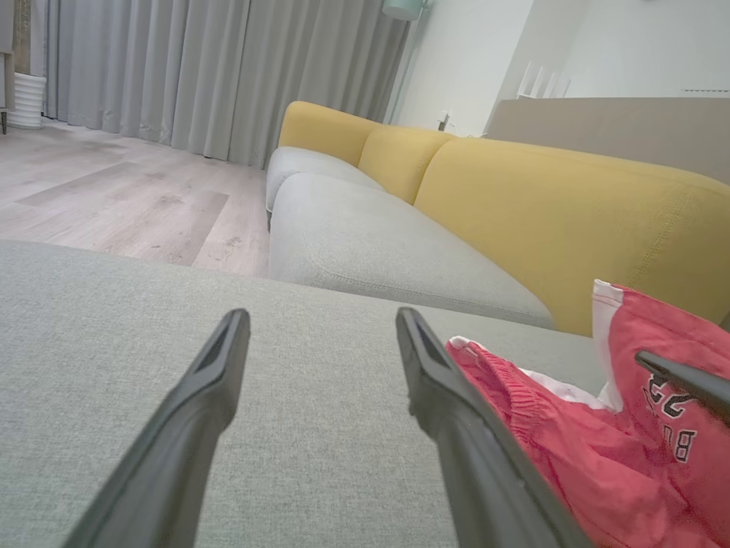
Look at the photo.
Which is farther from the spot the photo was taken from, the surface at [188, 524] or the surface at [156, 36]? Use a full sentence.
Between the surface at [188, 524] and the surface at [156, 36], the object deeper in the scene is the surface at [156, 36].
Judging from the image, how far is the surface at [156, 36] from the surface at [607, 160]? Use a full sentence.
In the real scene, the surface at [156, 36] and the surface at [607, 160] are separated by 346.2 cm, point to point.
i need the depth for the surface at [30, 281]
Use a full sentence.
The camera depth at the surface at [30, 281] is 29.0 cm.
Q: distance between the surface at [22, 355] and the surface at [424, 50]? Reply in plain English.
Straight-line distance, the surface at [22, 355] to the surface at [424, 50]: 328.3 cm.
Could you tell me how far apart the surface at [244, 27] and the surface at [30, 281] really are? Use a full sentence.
Measured in 3D, the distance from the surface at [244, 27] to the surface at [30, 281] is 350.8 cm.
